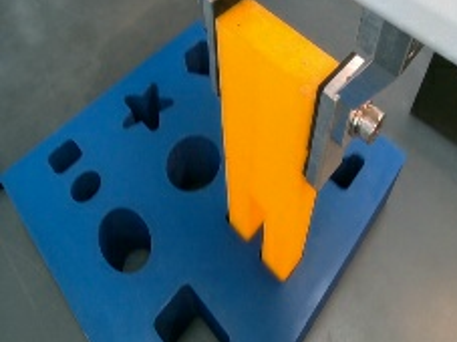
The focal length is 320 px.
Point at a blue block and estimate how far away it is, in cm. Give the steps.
Position in the image: (107, 186)
Edges: (37, 148), (312, 316)
Span in the image = sqrt((312 - 37)^2 + (316 - 148)^2) = 322 px
True span ≈ 23.6 cm
Depth = focal length * true span / span in the image = 320 * 23.6 / 322 = 23.5 cm
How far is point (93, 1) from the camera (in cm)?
34.1
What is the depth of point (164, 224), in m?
0.223
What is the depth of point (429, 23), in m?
0.065
